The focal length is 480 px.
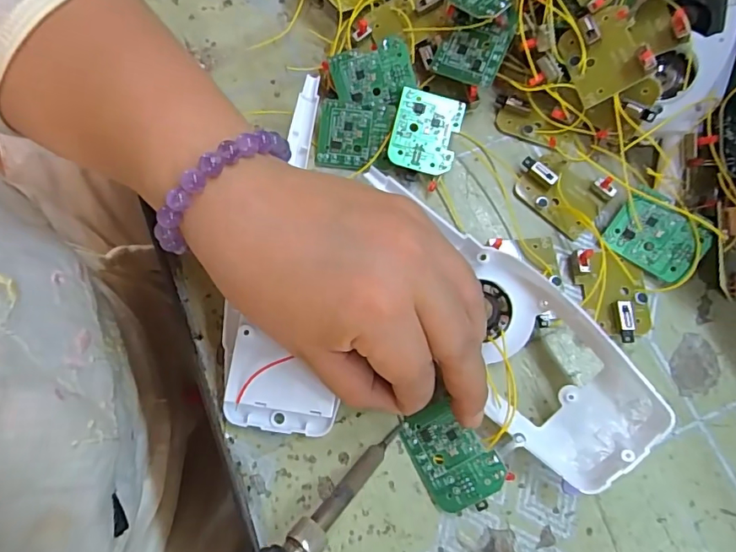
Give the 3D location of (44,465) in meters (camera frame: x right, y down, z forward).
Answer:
(-0.151, 0.088, 0.224)

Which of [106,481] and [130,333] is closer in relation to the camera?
[106,481]

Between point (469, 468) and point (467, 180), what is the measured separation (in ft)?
0.468

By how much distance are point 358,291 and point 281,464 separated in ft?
0.344

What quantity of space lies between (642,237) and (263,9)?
247mm

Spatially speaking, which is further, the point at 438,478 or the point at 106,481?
the point at 106,481

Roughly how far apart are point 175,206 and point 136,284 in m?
0.213

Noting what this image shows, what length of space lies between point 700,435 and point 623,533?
0.189ft

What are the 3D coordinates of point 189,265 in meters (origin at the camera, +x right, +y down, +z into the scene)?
(-0.088, -0.005, 0.238)

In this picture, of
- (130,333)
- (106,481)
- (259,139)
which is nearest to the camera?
(259,139)

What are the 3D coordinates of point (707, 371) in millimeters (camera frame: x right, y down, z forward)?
(160, 45, 227)

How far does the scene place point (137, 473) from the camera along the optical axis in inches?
11.61

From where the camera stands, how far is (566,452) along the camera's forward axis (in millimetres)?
202

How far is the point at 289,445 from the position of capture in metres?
0.214

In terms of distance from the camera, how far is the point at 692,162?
9.13 inches

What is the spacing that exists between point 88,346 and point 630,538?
0.270 metres

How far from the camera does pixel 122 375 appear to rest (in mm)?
301

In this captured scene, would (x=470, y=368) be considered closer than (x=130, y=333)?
Yes

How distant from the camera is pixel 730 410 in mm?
221

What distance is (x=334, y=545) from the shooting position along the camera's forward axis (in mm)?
202

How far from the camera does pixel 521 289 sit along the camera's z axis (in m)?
0.218

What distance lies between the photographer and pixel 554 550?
204 mm

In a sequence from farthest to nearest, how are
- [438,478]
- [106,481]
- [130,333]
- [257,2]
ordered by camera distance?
[130,333] → [257,2] → [106,481] → [438,478]
